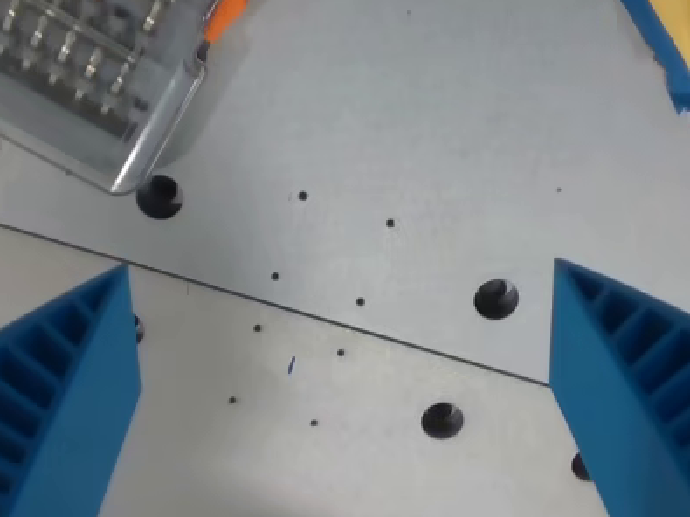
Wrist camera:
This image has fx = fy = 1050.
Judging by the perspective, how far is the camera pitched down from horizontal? 67°
